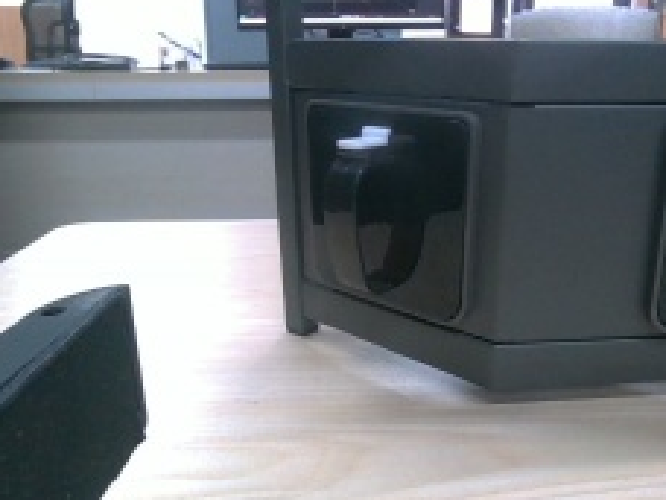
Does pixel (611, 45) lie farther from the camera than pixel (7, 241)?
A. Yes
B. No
B.
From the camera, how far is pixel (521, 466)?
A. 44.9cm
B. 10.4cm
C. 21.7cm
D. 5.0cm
C.
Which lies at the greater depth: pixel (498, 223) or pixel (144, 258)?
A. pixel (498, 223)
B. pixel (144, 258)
B.
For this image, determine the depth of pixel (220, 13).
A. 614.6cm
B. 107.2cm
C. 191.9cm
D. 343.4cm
C.
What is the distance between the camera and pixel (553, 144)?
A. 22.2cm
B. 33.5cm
A.
